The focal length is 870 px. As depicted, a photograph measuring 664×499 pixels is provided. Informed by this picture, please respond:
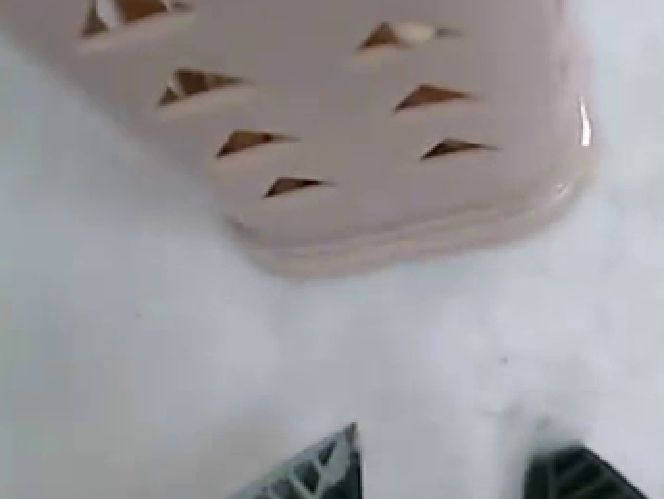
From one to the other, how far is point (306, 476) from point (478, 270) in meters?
0.072

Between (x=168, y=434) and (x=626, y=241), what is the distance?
0.106m

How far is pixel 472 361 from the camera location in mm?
176

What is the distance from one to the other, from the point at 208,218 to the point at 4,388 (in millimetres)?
62

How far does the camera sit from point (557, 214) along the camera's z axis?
6.98 inches

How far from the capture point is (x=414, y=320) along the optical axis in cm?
18.2

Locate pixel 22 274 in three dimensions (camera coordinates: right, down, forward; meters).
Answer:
(-0.074, 0.006, 0.215)

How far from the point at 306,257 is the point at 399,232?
0.85 inches

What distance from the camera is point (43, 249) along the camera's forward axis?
0.705 ft

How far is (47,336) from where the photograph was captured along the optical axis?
0.209 metres

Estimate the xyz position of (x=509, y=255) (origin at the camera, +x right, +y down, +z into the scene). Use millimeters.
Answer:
(37, 1, 179)

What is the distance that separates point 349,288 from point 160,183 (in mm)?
55

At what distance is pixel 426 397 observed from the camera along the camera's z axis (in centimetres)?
17.7

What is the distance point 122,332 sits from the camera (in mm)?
204

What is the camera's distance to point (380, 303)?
0.185m

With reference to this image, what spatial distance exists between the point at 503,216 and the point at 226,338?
0.067 m

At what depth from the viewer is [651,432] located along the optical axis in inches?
6.36

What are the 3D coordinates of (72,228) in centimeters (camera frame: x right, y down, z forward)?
(-6.2, -0.5, 21.4)
